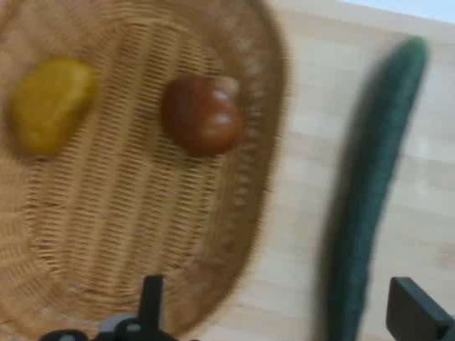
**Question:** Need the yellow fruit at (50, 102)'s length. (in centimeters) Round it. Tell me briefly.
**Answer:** 9 centimeters.

